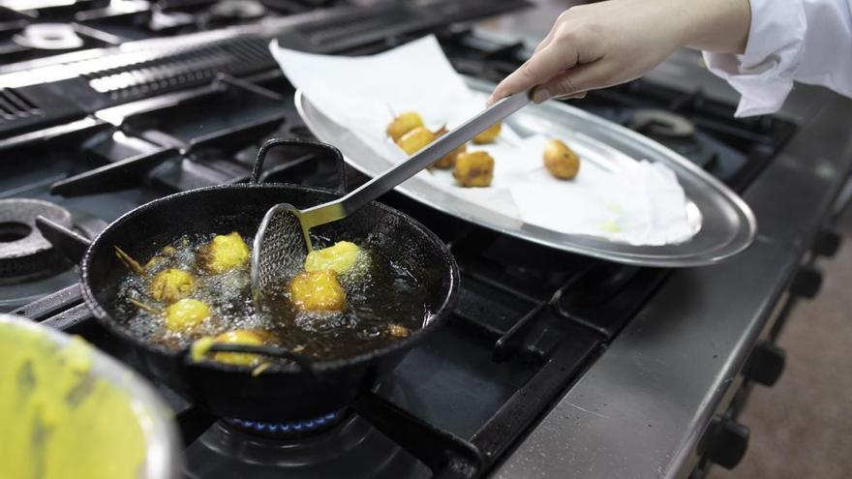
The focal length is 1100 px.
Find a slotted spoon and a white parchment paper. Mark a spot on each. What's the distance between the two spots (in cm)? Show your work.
Slotted spoon: pixel (298, 224), depth ≈ 84.8 cm
White parchment paper: pixel (517, 158), depth ≈ 121.0 cm
Difference in the image plane ≈ 21.3 cm
Depth difference = 121.0 − 84.8 = 36.2 cm
Distance = √(difference in the image plane² + depth difference²) = √(21.3² + 36.2²) = 42.0 cm
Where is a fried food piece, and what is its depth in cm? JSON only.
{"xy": [318, 291], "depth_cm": 80.5}
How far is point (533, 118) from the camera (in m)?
1.298
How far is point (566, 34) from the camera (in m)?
0.939
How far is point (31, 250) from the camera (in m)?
0.914
